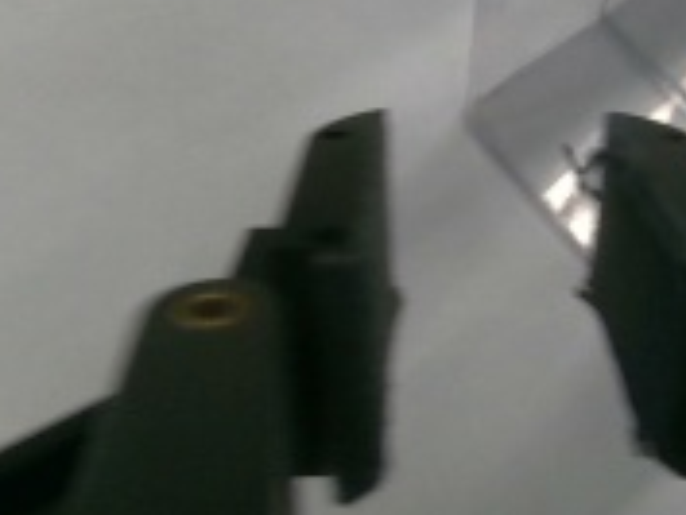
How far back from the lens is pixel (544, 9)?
0.188 m.

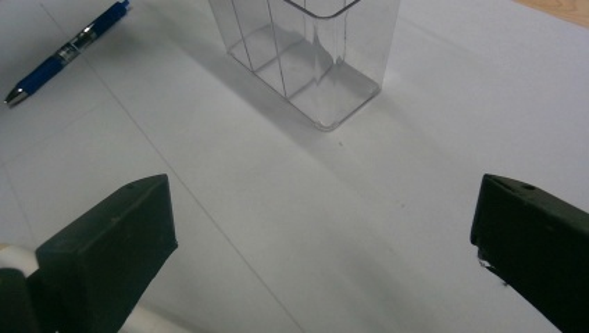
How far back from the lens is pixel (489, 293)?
0.147 m.

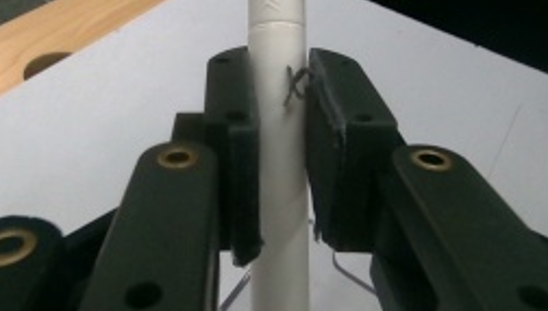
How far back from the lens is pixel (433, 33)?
0.435 m.

